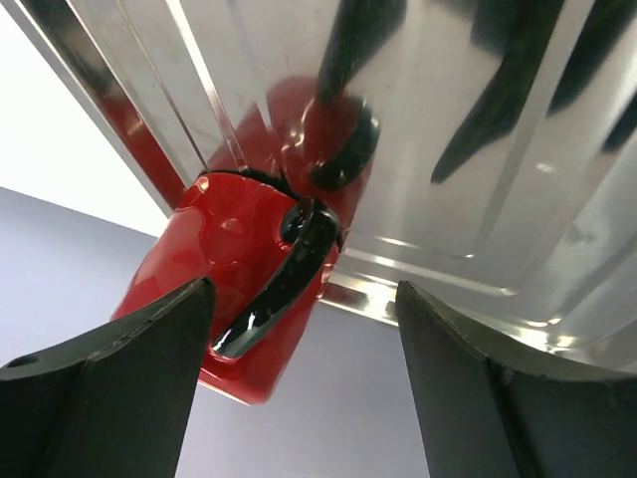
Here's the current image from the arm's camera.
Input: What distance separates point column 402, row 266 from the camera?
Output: around 0.20 meters
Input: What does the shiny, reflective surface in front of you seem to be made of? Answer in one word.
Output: Metal
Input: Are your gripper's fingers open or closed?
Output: Open
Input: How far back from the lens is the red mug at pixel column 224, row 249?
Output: around 0.16 meters
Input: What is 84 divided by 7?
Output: 12
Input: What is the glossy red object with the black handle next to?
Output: It is next to a shiny, reflective surface.
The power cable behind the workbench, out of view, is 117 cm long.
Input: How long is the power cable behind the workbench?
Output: The power cable is 117 cm long.
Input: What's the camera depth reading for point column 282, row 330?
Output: around 0.16 meters
